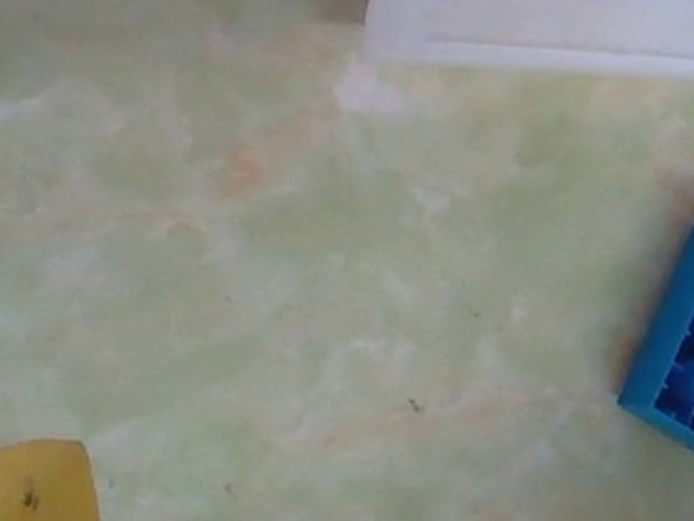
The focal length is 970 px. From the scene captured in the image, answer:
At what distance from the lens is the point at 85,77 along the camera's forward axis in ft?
0.843

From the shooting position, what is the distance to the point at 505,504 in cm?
27.3

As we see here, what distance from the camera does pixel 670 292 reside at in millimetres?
283

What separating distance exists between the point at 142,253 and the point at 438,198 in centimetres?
8.3

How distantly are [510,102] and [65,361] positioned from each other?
0.465 feet

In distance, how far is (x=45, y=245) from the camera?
0.825 feet

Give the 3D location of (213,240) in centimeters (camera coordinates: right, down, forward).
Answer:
(-3.5, -0.6, 26.1)

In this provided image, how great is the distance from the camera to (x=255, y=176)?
0.869ft

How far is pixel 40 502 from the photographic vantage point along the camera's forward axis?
0.088 metres

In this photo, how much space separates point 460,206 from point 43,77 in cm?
11.8

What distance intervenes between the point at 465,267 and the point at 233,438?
78 millimetres

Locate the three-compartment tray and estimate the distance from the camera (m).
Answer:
(613, 18), 0.249 m

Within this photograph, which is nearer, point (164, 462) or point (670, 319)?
point (164, 462)

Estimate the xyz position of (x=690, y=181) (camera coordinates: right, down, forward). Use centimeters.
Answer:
(10.7, -2.4, 29.5)

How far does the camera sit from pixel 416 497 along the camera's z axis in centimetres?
26.8

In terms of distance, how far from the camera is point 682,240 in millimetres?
293

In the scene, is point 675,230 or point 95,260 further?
point 675,230

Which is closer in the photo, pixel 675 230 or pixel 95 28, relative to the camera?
pixel 95 28
